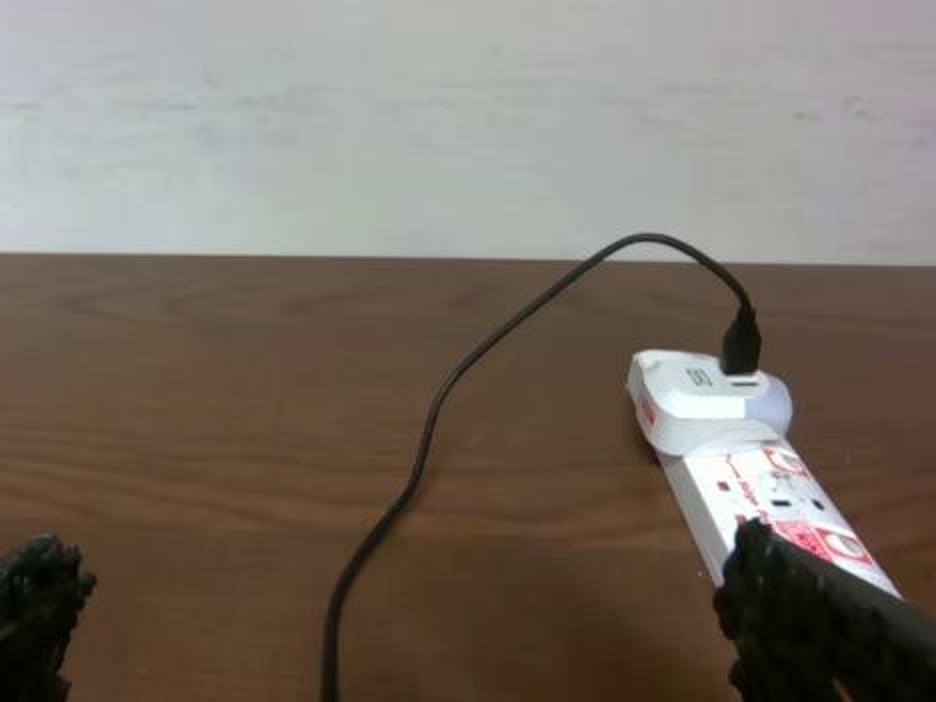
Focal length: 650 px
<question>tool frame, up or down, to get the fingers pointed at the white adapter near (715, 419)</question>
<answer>down</answer>
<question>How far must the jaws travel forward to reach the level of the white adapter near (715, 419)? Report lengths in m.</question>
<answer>0.207</answer>
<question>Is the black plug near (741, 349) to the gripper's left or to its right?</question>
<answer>right</answer>
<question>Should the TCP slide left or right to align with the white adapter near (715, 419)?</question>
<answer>right</answer>
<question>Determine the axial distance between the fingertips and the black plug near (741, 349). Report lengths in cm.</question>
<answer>22.8</answer>
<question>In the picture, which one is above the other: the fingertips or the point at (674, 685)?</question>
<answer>the fingertips</answer>
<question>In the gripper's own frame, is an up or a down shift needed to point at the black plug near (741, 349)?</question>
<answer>down</answer>
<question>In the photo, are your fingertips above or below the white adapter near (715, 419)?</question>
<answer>below</answer>
